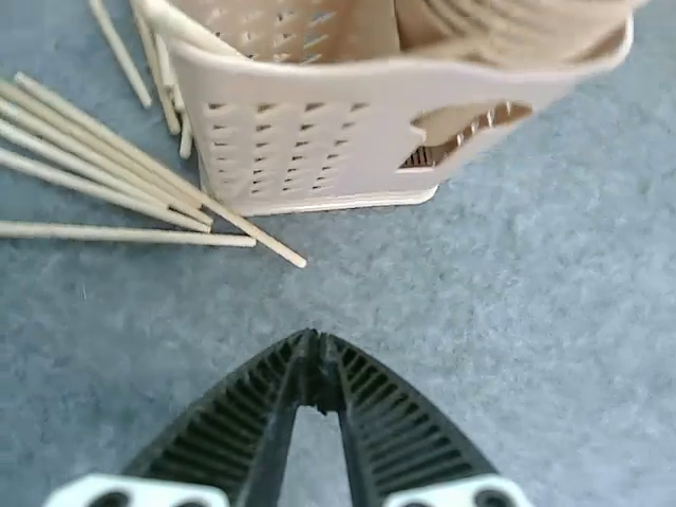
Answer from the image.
Measured from the camera, the basket seen at (349, 128) is 6.7 inches away.
The real-world distance between the basket seen at (349, 128) and the spot at (191, 419) is approximately 4.5 inches.
In this image, the depth of the spot at (568, 128) is roughly 13.3 inches.
